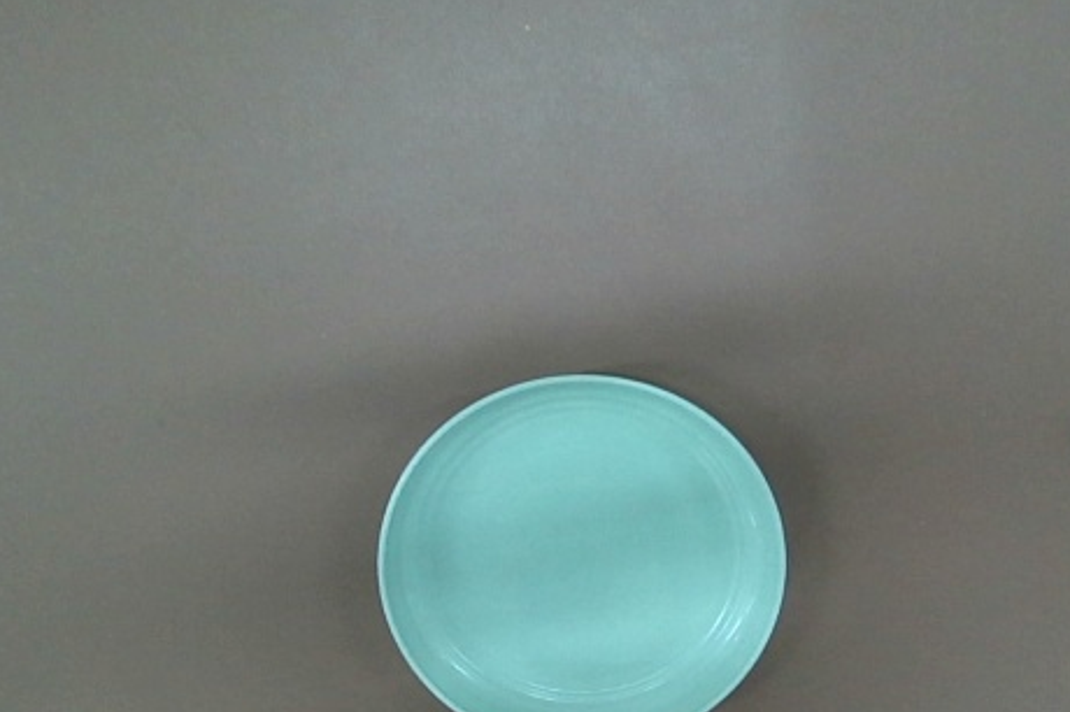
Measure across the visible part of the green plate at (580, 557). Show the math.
Real span ≈ 19.6 cm
Opposite edges: (380, 563), (785, 563)
Apparent span = 785 - 380 = 405 px
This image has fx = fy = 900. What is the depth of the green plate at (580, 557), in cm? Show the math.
Depth = focal length * real span / apparent span = 900 * 19.6 / 405 = 43.6 cm
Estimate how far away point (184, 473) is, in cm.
44.1
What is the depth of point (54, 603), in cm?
45.7
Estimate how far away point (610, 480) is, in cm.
44.7
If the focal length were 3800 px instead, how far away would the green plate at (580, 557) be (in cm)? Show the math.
Depth = focal length * real span / apparent span = 3800 * 19.6 / 405 = 183.9 cm
